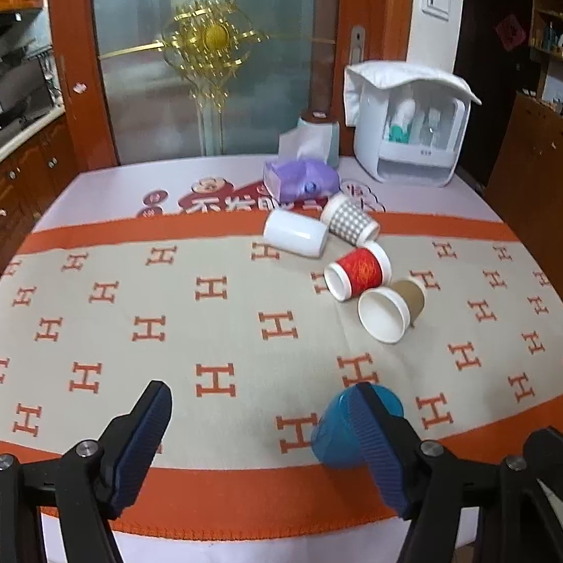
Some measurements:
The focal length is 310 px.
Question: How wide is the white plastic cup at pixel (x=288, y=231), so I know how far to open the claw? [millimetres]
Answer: ~66mm

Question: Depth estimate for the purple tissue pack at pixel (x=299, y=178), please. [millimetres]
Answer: ~634mm

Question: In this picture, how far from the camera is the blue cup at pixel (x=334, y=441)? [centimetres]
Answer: ~27.4cm

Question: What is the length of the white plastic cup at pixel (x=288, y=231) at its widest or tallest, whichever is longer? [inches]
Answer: ~4.1in

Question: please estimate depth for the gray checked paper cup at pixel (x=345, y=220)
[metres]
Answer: ~0.533m

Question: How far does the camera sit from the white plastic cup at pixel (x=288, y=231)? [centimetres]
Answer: ~51.4cm

